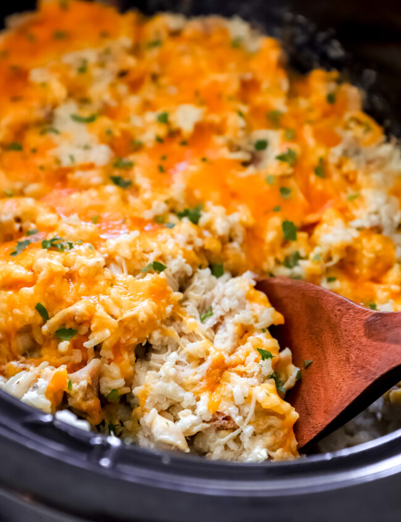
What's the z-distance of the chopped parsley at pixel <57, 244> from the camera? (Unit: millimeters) approx. 291 millimeters
